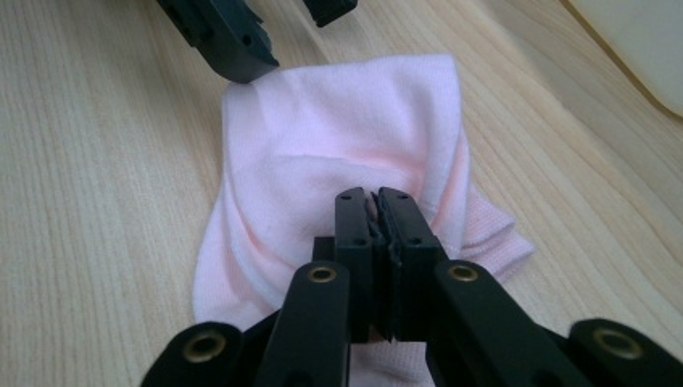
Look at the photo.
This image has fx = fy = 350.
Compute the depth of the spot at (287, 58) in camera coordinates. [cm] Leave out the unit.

14.6

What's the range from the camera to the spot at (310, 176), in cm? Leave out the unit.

9.7

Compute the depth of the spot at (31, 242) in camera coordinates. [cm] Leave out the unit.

10.8

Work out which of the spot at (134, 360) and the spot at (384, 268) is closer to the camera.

spot at (384, 268)

